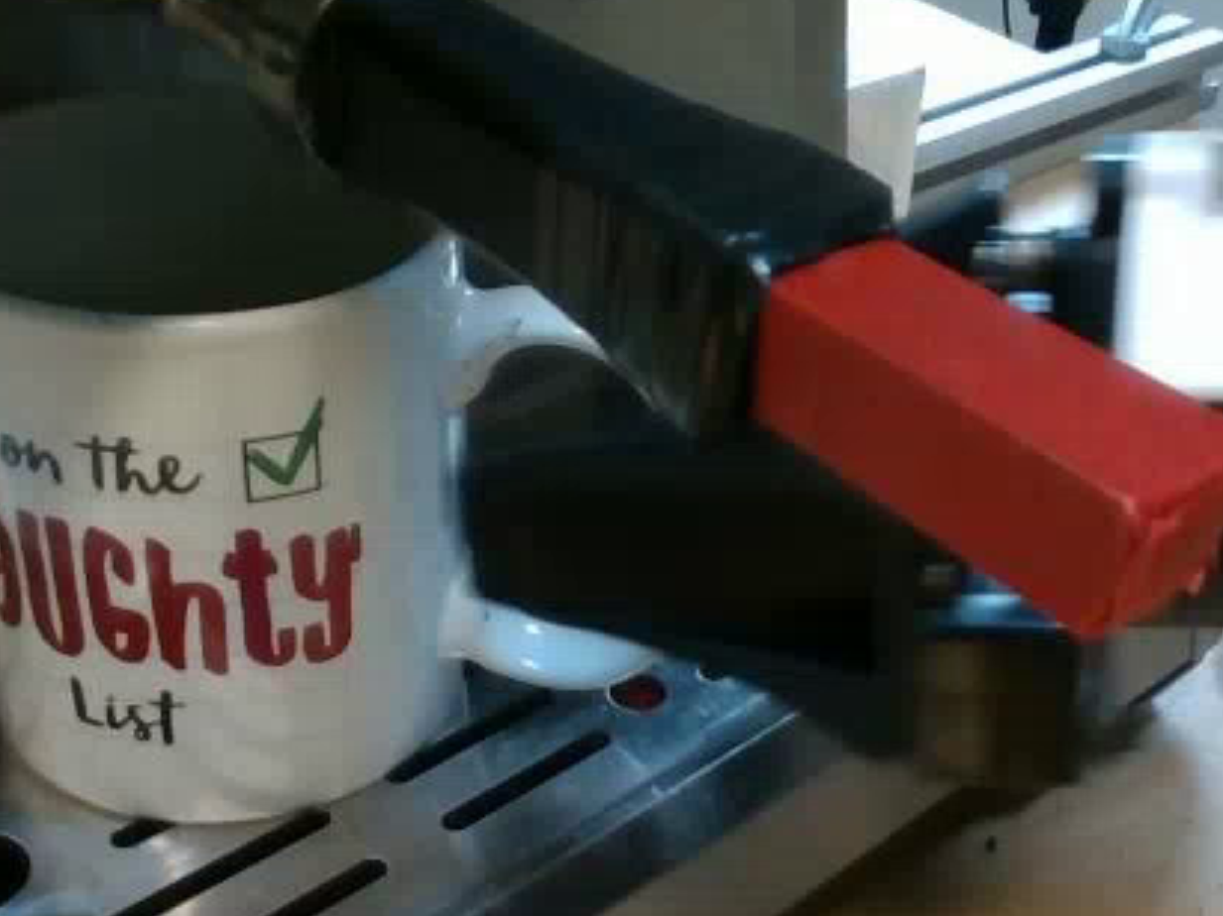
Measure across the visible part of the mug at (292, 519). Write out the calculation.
Actual size: about 11.3 cm
Edge pixels: (196, 93), (353, 789)
Size in pixels = sqrt((353 - 196)^2 + (789 - 93)^2) = 713 px
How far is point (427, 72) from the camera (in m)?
0.20
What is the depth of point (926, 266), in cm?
18.0
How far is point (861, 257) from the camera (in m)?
0.18
